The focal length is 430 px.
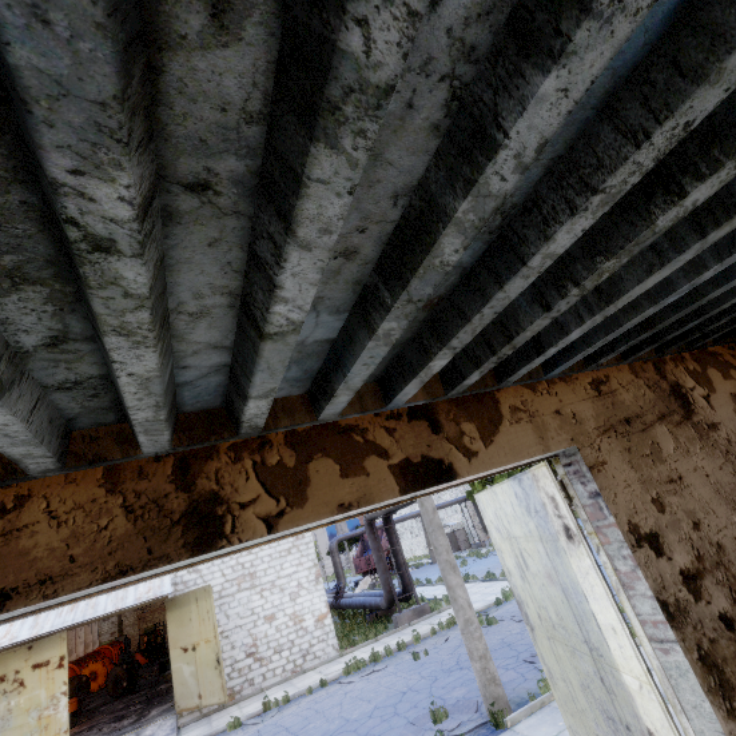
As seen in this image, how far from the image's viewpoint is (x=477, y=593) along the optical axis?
72.8 ft

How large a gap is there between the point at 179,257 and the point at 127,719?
23.9 m

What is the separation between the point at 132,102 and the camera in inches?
31.5

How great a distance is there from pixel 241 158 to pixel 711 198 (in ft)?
7.10

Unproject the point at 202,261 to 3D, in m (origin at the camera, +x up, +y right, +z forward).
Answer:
(0.36, -0.56, 1.40)

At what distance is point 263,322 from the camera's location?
1576mm

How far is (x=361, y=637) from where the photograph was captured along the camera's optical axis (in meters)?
19.5

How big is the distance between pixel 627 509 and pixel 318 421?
260cm

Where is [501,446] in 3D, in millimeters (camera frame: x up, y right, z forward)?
(-609, 1036, 3379)

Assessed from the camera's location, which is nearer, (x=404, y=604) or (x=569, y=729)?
(x=569, y=729)

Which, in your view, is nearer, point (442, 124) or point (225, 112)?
point (225, 112)

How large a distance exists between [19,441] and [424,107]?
2045 millimetres

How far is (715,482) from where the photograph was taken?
157 inches

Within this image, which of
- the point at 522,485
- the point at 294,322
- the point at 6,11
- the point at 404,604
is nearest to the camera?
the point at 6,11

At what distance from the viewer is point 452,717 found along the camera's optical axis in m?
9.50

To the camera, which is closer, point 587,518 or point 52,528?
point 52,528

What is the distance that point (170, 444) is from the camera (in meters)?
2.40

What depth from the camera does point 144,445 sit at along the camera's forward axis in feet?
7.54

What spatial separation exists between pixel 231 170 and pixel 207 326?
2.58 ft

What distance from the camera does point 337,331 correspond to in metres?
2.16

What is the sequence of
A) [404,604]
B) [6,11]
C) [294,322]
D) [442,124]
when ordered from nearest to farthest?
[6,11]
[442,124]
[294,322]
[404,604]

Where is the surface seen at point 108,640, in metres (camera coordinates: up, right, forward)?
(-36.24, -34.62, 57.28)

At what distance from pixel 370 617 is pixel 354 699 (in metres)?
11.0
